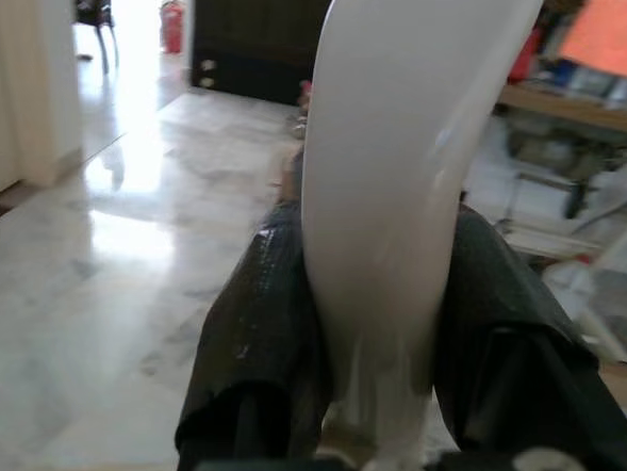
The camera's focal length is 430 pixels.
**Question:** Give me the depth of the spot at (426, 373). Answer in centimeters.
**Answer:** 6.8 centimeters.

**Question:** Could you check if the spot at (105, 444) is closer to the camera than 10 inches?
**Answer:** No.

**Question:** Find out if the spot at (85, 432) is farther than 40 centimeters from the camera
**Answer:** Yes.

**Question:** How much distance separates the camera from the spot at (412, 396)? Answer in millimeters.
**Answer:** 69 millimeters.

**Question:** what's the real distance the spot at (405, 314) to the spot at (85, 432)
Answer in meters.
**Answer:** 0.973 meters.

